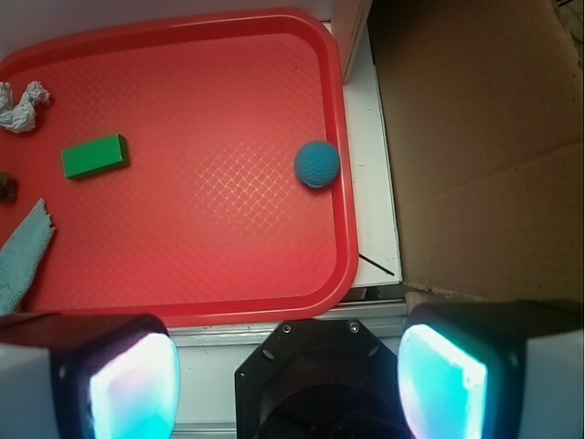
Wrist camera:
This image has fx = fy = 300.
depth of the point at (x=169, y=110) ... 31.6 centimeters.
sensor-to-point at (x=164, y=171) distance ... 31.2 centimeters.
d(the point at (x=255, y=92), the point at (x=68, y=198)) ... 23.0 centimeters.
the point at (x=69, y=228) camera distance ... 30.8 centimeters.
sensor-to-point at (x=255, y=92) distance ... 31.7 centimeters.
